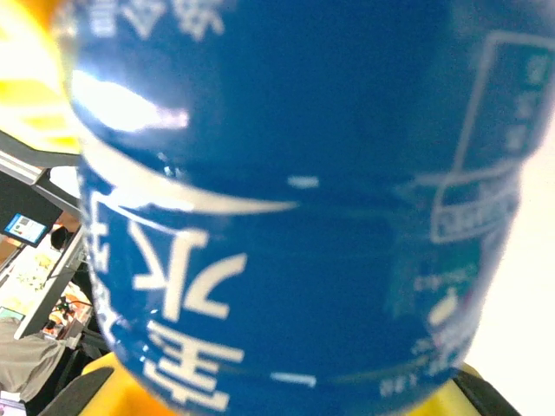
the surface at x=42, y=301 ↔ the surface at x=47, y=346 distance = 2.629 m
shallower of the surface at x=96, y=383 and the surface at x=42, y=301 = The surface at x=96, y=383
the surface at x=511, y=259 range from camera = 0.357 m
